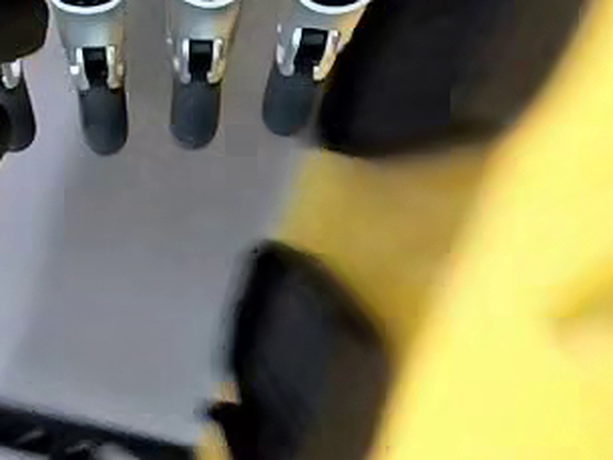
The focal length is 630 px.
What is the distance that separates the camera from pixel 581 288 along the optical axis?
0.751ft

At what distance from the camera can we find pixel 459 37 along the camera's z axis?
0.841ft

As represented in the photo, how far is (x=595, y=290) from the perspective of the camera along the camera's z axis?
0.225 meters

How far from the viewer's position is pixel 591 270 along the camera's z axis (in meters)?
0.227

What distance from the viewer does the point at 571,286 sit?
231 millimetres

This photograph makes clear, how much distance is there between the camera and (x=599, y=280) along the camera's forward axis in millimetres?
224

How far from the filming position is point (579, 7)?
0.785 feet
